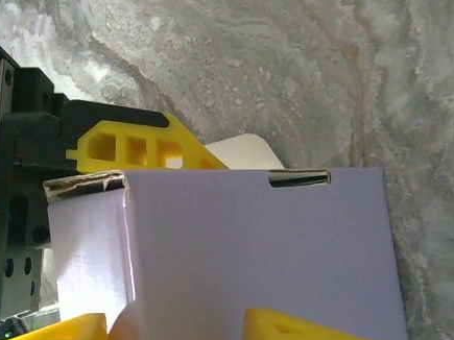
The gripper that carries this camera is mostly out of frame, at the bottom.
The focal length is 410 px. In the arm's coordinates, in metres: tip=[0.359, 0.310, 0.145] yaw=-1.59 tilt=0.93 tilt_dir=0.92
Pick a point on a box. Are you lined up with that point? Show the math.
Box: at (170, 252)
Where the gripper would land if lowered vertically: (192, 325)
Gap right in the image: about -0.005 m
Gap up in the image: about 0.017 m
Image right, in the arm's axes = (cos(yaw), sin(yaw)) = (cos(-1.59), sin(-1.59)) = (-0.019, -1.000)
Image up, in the arm's axes = (-sin(yaw), cos(yaw)) = (1.000, -0.019)
Move = gap right * image right + gap up * image up = -0.005 * (-0.019, -1.000) + 0.017 * (1.000, -0.019) = (0.017, 0.005) m
Goal = tip + move = (0.359, 0.310) + (0.017, 0.005) = (0.376, 0.315) m
Length of the move = sqrt(0.017^2 + 0.005^2) = 0.018 m
Lined up (within 0.02 m)? 0.018 < 0.02, so yes
